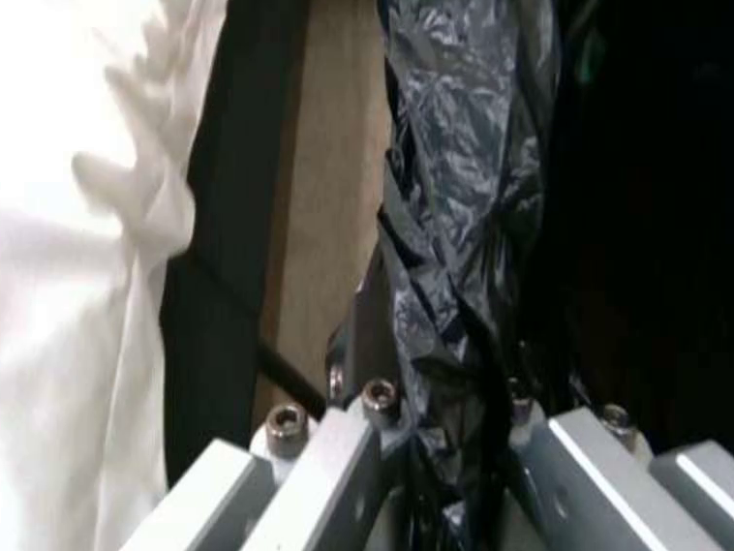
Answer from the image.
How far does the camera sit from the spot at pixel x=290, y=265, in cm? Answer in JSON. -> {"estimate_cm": 77.1}
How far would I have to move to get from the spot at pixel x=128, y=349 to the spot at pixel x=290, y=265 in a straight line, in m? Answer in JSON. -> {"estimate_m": 0.526}
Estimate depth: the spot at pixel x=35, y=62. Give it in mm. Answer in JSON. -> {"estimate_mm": 224}
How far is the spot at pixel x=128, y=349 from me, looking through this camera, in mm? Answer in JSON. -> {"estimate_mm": 246}
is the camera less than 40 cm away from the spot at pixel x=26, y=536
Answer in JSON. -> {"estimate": true}
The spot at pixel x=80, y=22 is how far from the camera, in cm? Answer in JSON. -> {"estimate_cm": 26.0}
